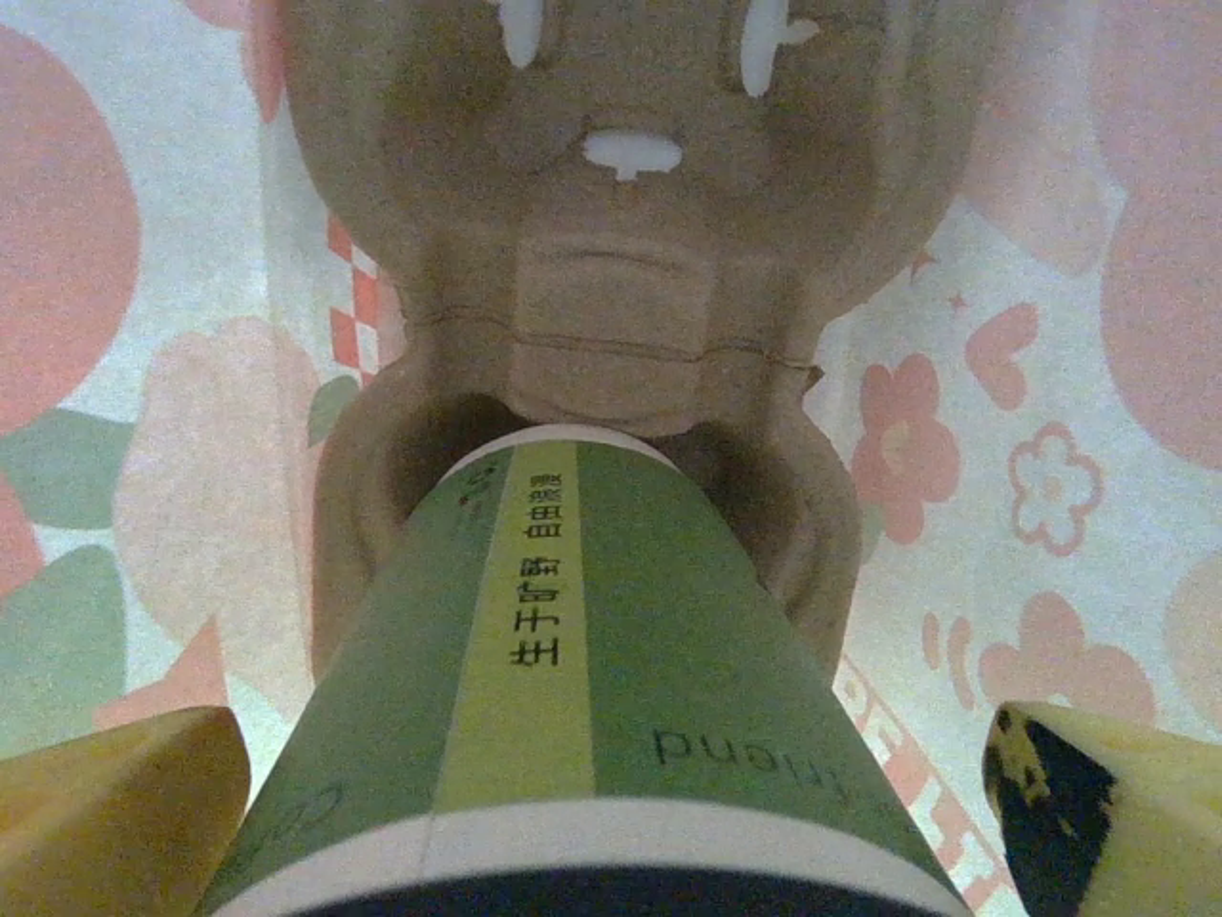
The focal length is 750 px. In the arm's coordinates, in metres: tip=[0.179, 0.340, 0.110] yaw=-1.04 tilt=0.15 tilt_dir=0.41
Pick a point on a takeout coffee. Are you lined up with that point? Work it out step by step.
Takeout coffee: pixel (611, 688)
Spot straight below the gripper: (604, 482)
Error right in the picture: about -0.001 m
Error up in the picture: about 0.022 m (measured parallel to the ground, though from here the point appears below the landing spot)
Picture right, in the arm's axes = (cos(yaw), sin(yaw)) = (cos(-1.04), sin(-1.04)) = (0.506, -0.862)
Picture up, in the arm's axes = (-sin(yaw), cos(yaw)) = (0.862, 0.506)
Move = error right * picture right + error up * picture up = -0.001 * (0.506, -0.862) + 0.022 * (0.862, 0.506) = (0.018, 0.012) m
Goal = tip + move = (0.179, 0.340) + (0.018, 0.012) = (0.197, 0.352) m
Length of the move = sqrt(0.018^2 + 0.012^2) = 0.022 m
Lined up (within 0.02 m)? 0.022 >= 0.02, so no
